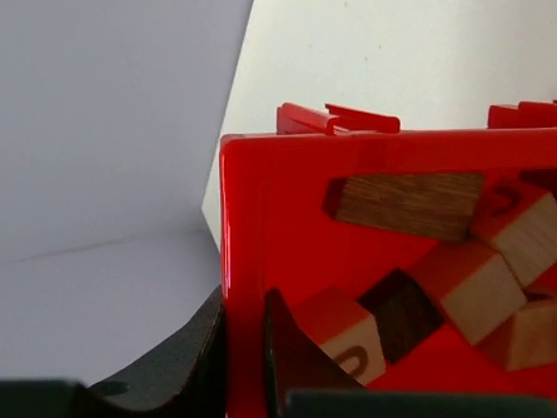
Along the camera's viewing axis, the surface at (332,6) is 38 cm out.
In camera coordinates, the surface at (259,59) has a depth of 51 cm.
From the lens, the surface at (9,69) is about 42 cm away.
The surface at (210,120) and the surface at (403,245) differ in depth, and the closer of them is the surface at (403,245).
Measured from the camera, the surface at (58,182) is 55 cm away.
The surface at (65,352) appears at a camera distance of 59 cm.
